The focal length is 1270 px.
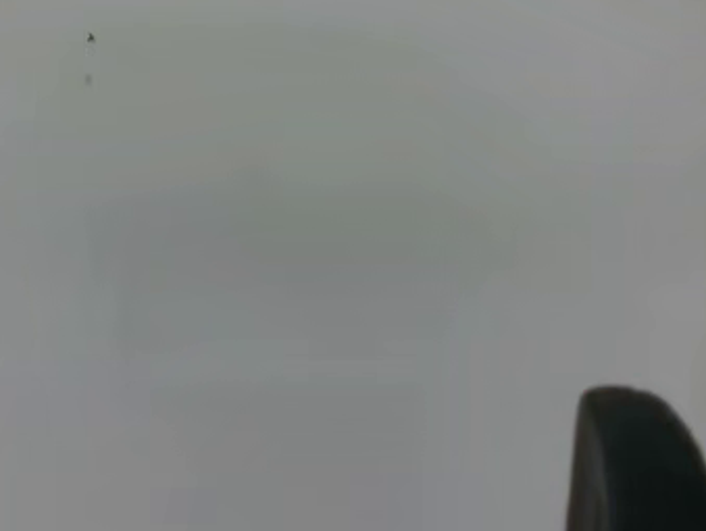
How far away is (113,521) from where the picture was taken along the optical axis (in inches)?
18.19

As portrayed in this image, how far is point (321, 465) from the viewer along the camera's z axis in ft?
1.549

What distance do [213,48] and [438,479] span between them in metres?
0.203

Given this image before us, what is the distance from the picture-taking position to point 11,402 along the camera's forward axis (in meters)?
0.476

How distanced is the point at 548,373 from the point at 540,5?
0.166 meters

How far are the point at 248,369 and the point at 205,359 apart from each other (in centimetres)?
1.7

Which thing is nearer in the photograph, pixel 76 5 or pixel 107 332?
pixel 107 332

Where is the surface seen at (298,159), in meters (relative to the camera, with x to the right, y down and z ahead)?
(-0.022, -0.043, 0.519)

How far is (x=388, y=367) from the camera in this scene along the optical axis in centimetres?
48.7

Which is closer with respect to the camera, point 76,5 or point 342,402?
point 342,402

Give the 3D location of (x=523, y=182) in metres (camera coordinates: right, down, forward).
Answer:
(0.069, -0.034, 0.518)

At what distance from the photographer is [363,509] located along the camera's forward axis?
46.7 centimetres

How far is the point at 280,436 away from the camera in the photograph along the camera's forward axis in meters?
0.476

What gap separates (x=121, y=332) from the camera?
0.488m

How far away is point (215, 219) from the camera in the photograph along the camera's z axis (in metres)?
0.507

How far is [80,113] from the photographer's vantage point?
20.59 inches

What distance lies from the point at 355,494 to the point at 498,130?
162mm

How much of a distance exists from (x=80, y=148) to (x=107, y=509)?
14.7 centimetres

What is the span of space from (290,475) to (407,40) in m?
0.193

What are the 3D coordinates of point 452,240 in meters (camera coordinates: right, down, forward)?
(0.040, -0.010, 0.508)
